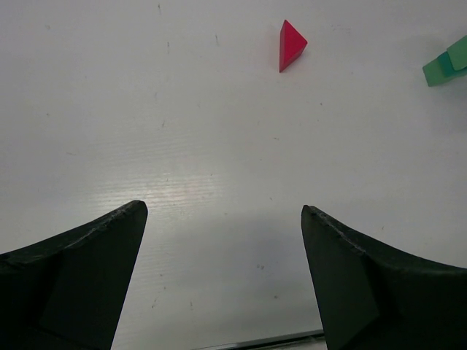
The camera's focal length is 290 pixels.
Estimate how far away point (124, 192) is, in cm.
34.3
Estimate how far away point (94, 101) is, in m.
0.353
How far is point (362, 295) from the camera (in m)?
0.079
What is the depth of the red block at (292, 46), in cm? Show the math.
Physical size ≈ 3.0 cm
Opposite edges: (280, 46), (305, 47)
Apparent size = sqrt((305 - 280)^2 + (47 - 46)^2) = 25 px
Distance = focal length * physical size / apparent size = 290 * 3.0 / 25 = 34.8 cm
